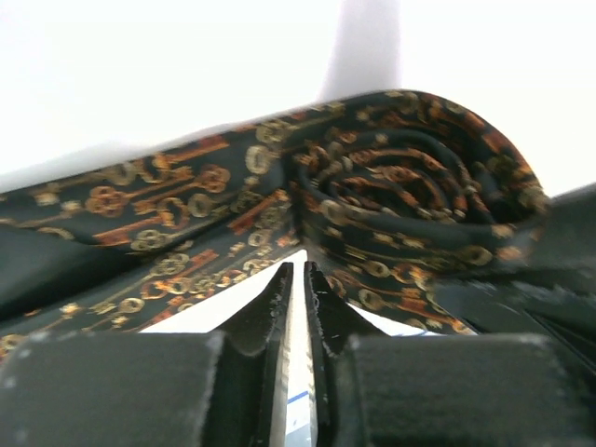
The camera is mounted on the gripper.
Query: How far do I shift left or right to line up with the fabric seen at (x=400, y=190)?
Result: About 0.040 m to the right, I think.
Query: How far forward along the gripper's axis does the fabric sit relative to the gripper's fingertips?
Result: About 0.013 m.
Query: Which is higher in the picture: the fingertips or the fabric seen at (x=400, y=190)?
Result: In the picture, the fabric seen at (x=400, y=190) appears higher than the fingertips.
